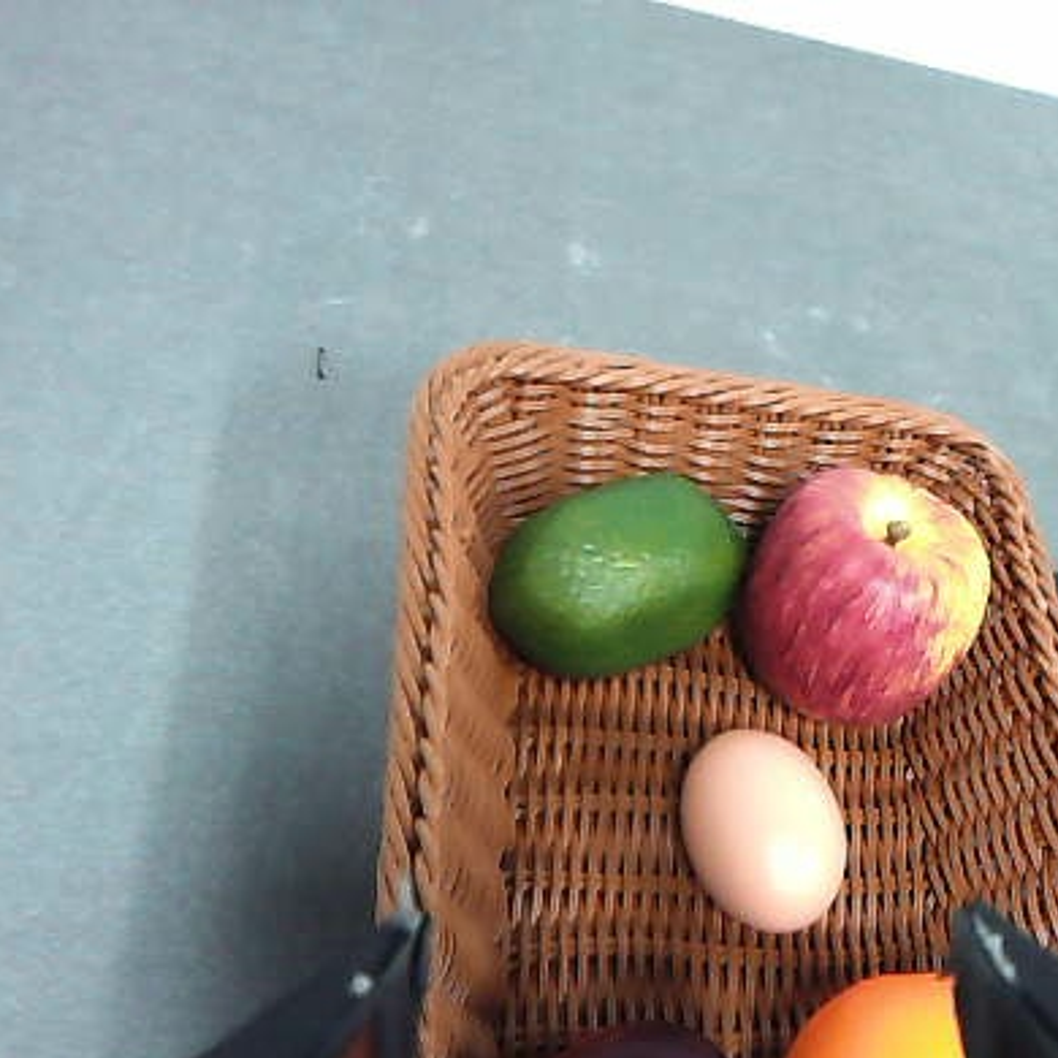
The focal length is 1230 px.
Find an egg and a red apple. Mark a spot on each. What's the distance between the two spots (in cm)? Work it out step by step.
Egg: pixel (760, 815), depth ≈ 32.9 cm
Red apple: pixel (864, 603), depth ≈ 34.3 cm
Offset in the image plane ≈ 6.4 cm
Depth offset = 34.3 - 32.9 = 1.4 cm
Straight-line distance = √(offset in the image plane² + depth offset²) = √(6.4² + 1.4²) = 6.6 cm
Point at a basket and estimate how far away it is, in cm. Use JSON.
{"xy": [533, 785], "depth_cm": 35.4}
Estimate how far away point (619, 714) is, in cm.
37.7
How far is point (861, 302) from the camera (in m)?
0.541
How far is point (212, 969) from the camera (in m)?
0.315
